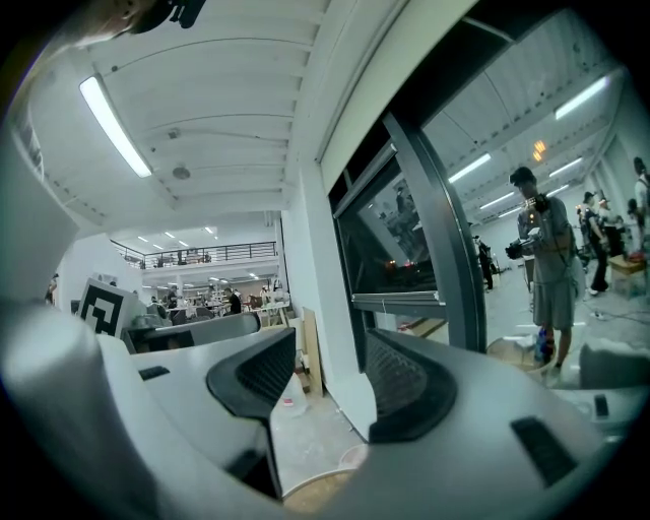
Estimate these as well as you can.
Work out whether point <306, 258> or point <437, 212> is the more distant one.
point <306, 258>
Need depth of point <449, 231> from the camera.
46.7 centimetres
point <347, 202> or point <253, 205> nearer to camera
point <347, 202>
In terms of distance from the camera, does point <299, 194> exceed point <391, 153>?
yes
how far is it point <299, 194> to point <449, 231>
140.5 centimetres
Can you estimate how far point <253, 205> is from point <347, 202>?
177.1 centimetres
